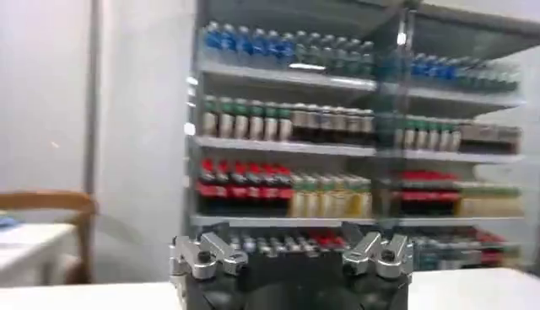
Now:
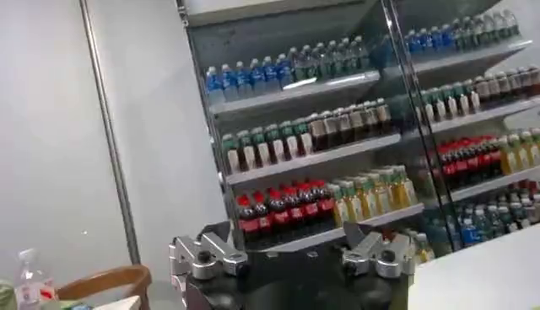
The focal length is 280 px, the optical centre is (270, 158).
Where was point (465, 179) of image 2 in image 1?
[419, 209]
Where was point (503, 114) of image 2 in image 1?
[475, 161]
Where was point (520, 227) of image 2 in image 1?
[450, 265]
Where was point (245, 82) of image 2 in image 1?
[244, 50]
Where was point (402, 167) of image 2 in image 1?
[368, 180]
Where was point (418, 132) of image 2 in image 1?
[393, 153]
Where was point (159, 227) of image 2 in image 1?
[119, 165]
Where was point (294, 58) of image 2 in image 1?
[300, 42]
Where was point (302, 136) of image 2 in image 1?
[283, 121]
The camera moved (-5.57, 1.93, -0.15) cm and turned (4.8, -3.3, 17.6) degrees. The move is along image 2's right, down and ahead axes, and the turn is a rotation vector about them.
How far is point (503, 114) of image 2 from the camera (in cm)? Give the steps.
In image 1: (475, 161)
Lens distortion: small
With the camera's turn undone = (475, 161) rotated by (-4.8, 3.3, -17.6) degrees = (494, 118)
Disparity in x = 494 - 503 = -9 px, too small to triangulate
Depth ~ 148.2 cm
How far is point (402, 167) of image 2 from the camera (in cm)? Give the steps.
In image 1: (368, 180)
Lens distortion: small
With the camera's turn undone = (368, 180) rotated by (-4.8, 3.3, -17.6) degrees = (393, 170)
Disparity in x = 393 - 402 = -9 px, too small to triangulate
Depth ~ 138.4 cm
